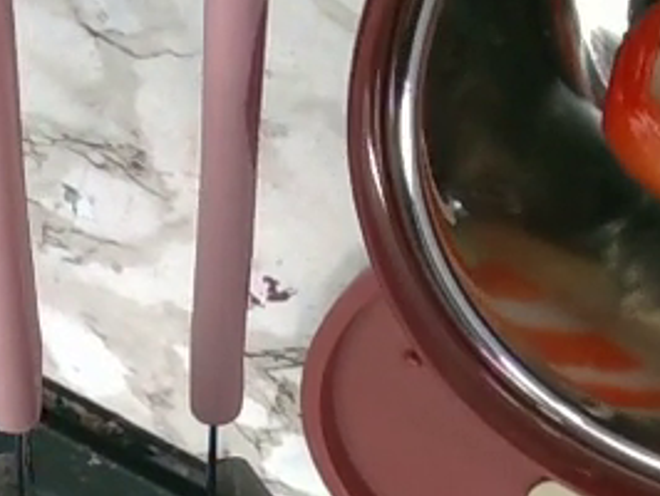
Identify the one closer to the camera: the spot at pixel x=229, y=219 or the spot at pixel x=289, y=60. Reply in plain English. The spot at pixel x=229, y=219 is closer to the camera.
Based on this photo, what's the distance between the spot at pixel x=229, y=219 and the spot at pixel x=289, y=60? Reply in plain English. It comes to 149 millimeters.
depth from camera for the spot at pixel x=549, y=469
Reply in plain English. Somewhere near 178 millimeters.
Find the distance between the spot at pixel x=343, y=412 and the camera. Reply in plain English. 308 millimeters from the camera.
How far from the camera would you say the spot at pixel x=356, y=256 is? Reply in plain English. It's roughly 283 millimeters from the lens.
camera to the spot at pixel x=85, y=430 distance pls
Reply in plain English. Roughly 374 millimeters.
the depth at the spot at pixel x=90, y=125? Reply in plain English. Depth: 283 millimeters.
